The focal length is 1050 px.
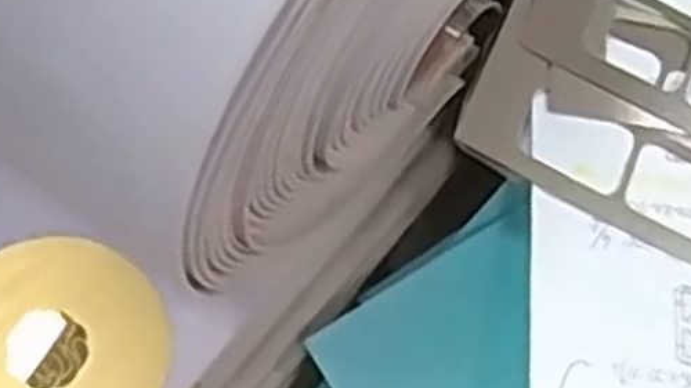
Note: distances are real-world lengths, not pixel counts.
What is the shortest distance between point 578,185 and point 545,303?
3.6cm

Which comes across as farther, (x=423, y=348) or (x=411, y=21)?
(x=423, y=348)

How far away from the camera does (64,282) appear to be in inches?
10.77

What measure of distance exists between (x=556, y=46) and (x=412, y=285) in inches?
3.12

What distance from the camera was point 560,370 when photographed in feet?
0.898

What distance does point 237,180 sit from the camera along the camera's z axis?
21.0 cm

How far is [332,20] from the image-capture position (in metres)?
0.206

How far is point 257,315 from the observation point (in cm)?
27.9

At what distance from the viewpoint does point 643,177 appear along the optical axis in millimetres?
297

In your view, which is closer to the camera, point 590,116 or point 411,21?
point 411,21

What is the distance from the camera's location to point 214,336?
0.269 metres

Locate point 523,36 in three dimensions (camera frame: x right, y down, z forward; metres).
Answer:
(0.050, -0.044, 0.297)

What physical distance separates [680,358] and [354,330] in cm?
9.1

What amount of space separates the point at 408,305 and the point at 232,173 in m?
0.106

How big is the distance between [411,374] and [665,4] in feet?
0.437

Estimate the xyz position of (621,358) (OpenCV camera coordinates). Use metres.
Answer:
(0.075, 0.044, 0.279)

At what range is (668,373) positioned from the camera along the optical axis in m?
0.281

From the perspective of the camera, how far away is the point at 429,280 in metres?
0.298

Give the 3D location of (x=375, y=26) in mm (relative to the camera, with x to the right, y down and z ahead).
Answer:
(6, -35, 222)
